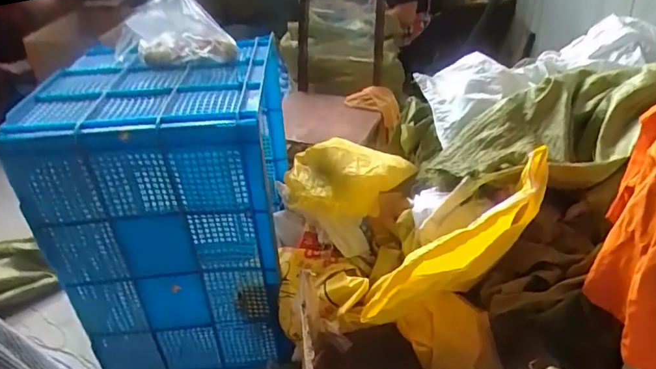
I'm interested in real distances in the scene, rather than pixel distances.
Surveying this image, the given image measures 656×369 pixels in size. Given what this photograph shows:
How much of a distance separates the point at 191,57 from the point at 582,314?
1.14m

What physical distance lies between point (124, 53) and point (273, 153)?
1.547 feet

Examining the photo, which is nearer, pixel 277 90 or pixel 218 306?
pixel 218 306

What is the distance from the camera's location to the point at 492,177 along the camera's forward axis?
1.11 metres

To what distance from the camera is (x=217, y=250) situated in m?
1.09

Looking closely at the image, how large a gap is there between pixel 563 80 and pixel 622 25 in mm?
429

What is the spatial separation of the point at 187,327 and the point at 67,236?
34.5cm

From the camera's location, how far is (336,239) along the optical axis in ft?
4.12

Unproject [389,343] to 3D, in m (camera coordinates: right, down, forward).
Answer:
(0.126, 0.326, 0.998)

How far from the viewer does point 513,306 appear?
3.256 ft

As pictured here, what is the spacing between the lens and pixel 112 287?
110.1 cm

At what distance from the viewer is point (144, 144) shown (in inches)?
36.71

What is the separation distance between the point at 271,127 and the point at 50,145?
637 mm

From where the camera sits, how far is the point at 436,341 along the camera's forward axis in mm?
1078

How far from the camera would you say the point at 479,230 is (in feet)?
3.05

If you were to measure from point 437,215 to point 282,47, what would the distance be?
3.877ft

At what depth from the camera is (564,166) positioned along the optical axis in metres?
1.07

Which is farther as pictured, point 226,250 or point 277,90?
point 277,90

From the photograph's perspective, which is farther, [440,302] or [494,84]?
[494,84]

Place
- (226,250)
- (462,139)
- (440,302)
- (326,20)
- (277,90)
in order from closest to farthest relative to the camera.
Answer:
(440,302) → (226,250) → (462,139) → (277,90) → (326,20)

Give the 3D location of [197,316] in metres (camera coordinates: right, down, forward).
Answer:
(-0.308, 0.313, 1.180)

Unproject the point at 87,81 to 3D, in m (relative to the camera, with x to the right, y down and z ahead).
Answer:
(-0.538, -0.231, 1.151)

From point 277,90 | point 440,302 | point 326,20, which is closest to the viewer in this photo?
point 440,302
